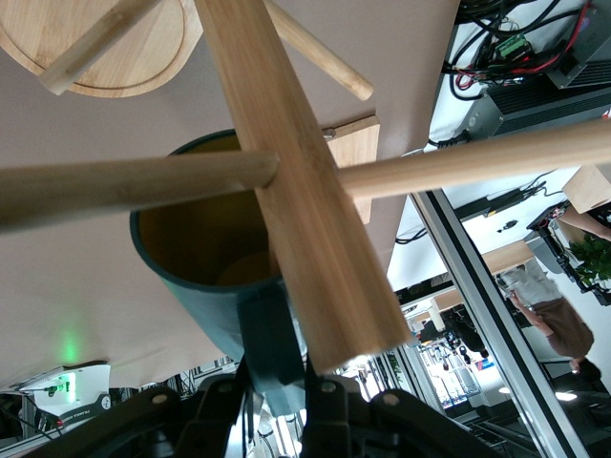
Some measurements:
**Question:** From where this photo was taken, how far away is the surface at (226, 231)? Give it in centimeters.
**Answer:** I'd say 19.0 cm.

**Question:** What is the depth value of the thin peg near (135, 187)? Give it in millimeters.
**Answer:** Its depth is about 68 mm.

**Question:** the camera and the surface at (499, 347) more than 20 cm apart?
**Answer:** Yes.

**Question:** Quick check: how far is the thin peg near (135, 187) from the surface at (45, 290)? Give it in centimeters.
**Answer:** My estimate is 68.2 cm.

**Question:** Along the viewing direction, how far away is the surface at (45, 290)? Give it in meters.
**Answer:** 0.608 m, roughly.

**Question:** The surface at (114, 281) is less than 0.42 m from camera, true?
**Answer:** No.

